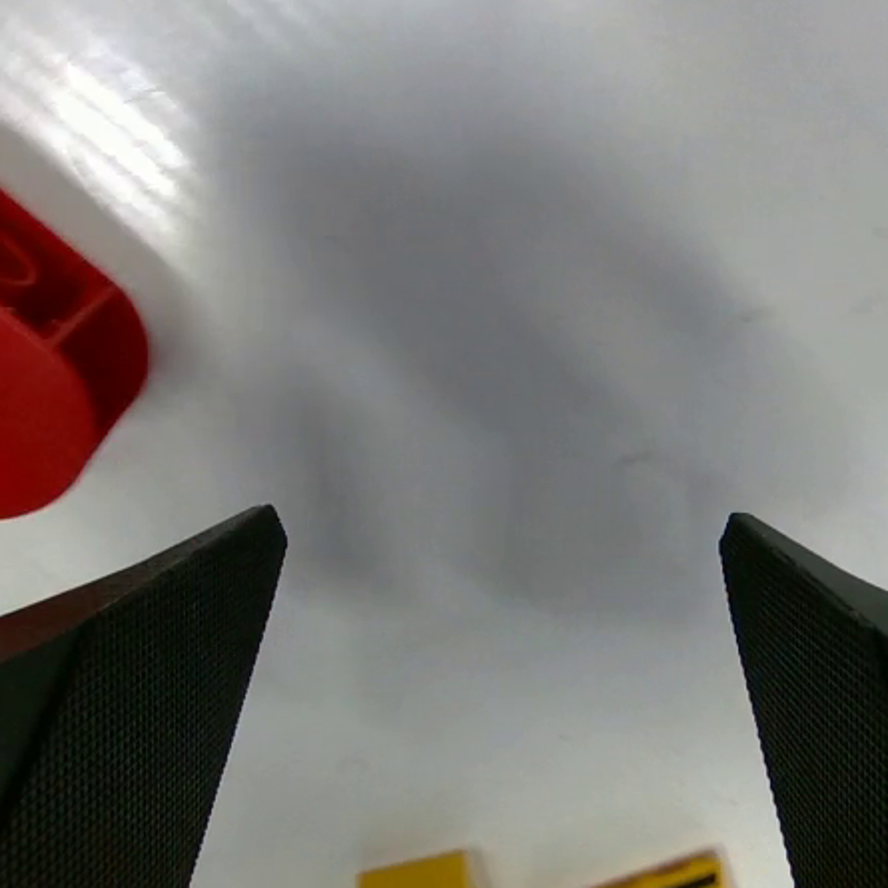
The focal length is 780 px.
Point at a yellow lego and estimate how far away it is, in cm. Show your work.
Location: (453, 875)
Opposite edges: (360, 878), (477, 878)
Size in pixels = 477 - 360 = 117 px
True size ~ 3.4 cm
Distance from the camera = focal length * true size / size in pixels = 780 * 3.4 / 117 = 22.7 cm
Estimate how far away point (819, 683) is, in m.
0.100
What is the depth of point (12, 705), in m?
0.074
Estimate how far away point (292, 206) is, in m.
0.139
